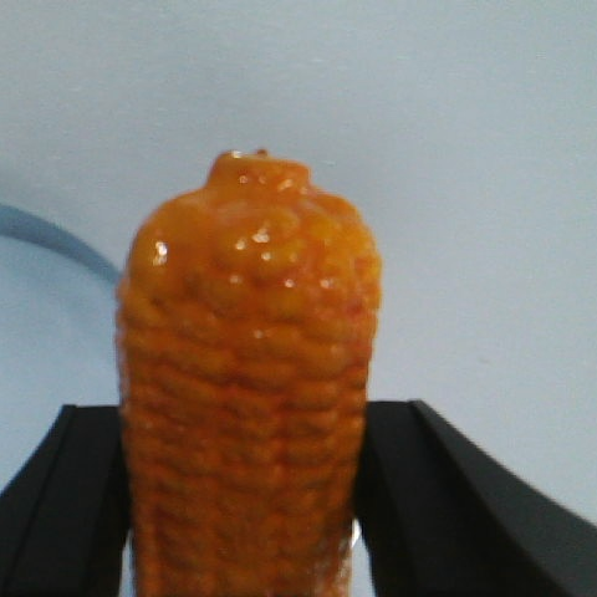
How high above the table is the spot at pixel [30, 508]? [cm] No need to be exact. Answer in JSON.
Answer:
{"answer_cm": 14}
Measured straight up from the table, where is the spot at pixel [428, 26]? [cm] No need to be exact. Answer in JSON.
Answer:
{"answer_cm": 0}
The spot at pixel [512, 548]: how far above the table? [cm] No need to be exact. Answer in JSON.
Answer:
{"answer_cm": 15}
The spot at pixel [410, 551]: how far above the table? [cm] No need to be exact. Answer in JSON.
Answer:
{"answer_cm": 14}
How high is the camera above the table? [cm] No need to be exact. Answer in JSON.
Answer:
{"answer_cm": 22}
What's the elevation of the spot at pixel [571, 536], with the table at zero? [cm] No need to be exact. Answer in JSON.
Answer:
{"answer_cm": 15}
